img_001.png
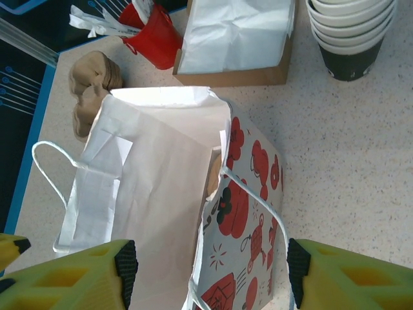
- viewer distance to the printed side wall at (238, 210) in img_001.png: 220mm
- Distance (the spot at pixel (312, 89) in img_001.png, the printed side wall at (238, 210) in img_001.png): 287mm
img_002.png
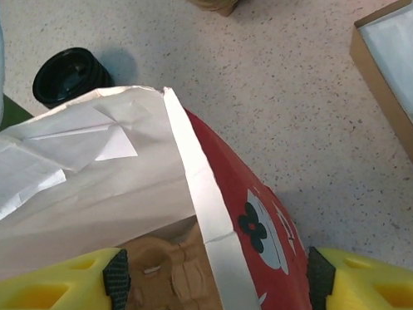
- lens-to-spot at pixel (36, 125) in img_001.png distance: 800mm
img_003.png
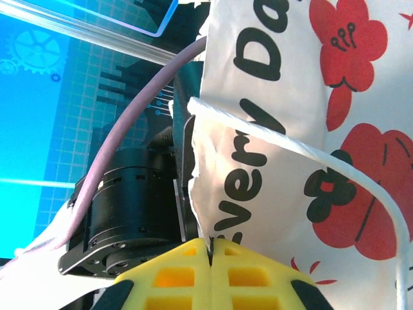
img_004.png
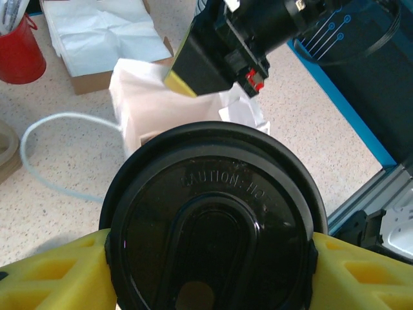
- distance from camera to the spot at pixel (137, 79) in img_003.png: 903mm
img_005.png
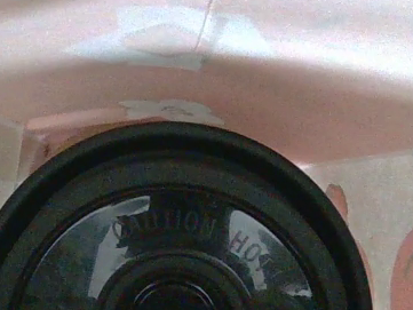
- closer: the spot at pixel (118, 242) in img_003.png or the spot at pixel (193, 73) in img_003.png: the spot at pixel (193, 73) in img_003.png
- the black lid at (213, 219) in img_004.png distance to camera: 84mm
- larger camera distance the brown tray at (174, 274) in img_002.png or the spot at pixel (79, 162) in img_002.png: the brown tray at (174, 274) in img_002.png
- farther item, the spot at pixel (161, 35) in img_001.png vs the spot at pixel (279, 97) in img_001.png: the spot at pixel (161, 35) in img_001.png
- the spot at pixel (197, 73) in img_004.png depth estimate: 222mm
